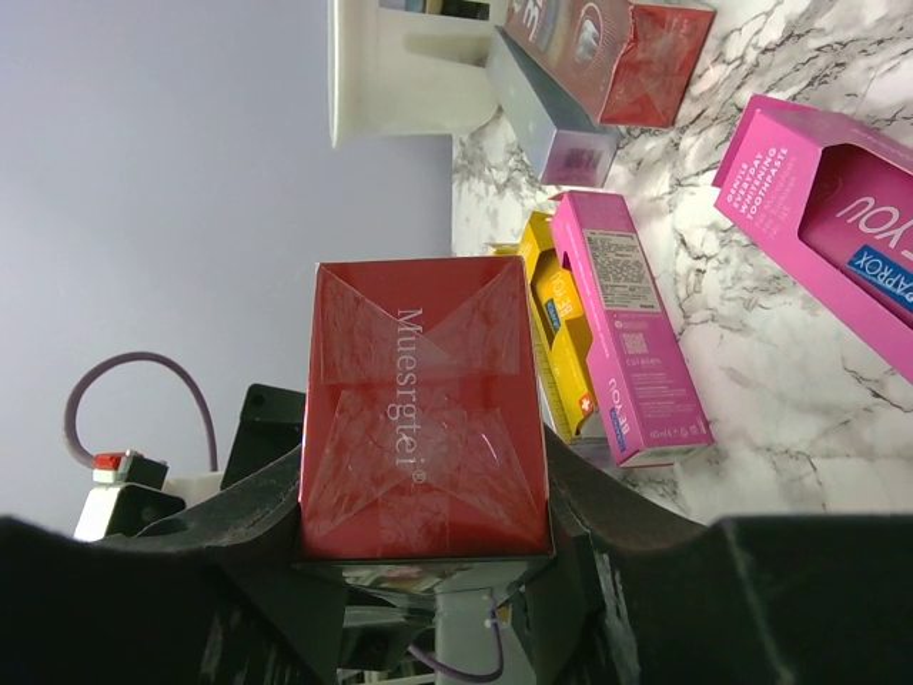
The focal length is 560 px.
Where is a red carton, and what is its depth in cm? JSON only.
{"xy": [422, 467], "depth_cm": 9.3}
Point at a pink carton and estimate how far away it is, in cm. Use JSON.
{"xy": [654, 420], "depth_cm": 26.1}
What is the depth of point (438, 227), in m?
0.81
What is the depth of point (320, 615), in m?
0.10
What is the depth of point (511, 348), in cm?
10.1
